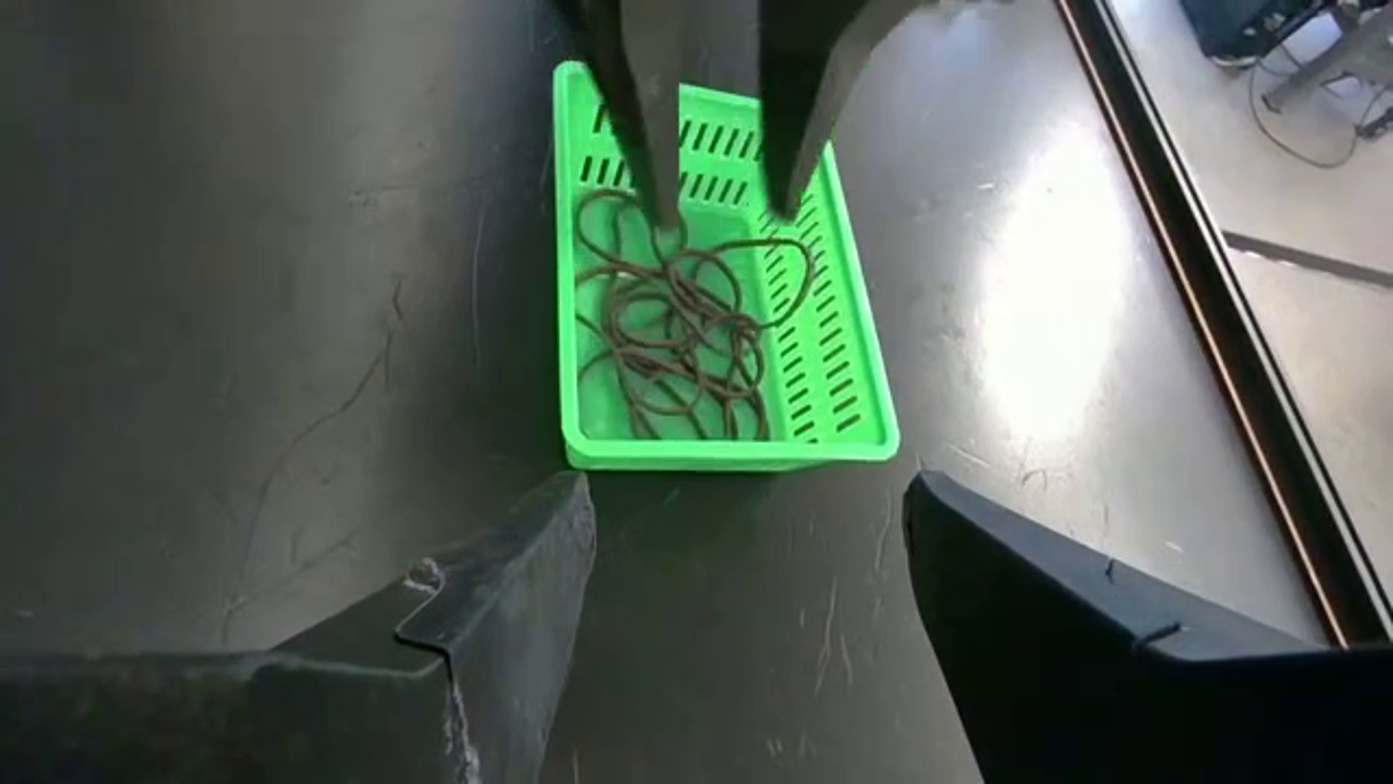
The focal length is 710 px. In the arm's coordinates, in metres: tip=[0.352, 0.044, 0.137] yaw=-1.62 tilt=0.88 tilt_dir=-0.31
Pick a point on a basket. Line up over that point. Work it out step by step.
Basket: pixel (719, 284)
Spot straight below the gripper: (594, 648)
Error right in the image ≈ 0.042 m
Error up in the image ≈ 0.151 m
Image right, in the arm's axes = (cos(yaw), sin(yaw)) = (cos(-1.62), sin(-1.62)) = (-0.049, -0.999)
Image up, in the arm's axes = (-sin(yaw), cos(yaw)) = (0.999, -0.049)
Move = error right * image right + error up * image up = 0.042 * (-0.049, -0.999) + 0.151 * (0.999, -0.049) = (0.149, -0.049) m
Target = tip + move = (0.352, 0.044) + (0.149, -0.049) = (0.501, -0.005) m
Distance to move = sqrt(0.149^2 + (-0.049)^2) = 0.157 m
Already lined up (within 0.02 m)? 0.157 >= 0.02, so no
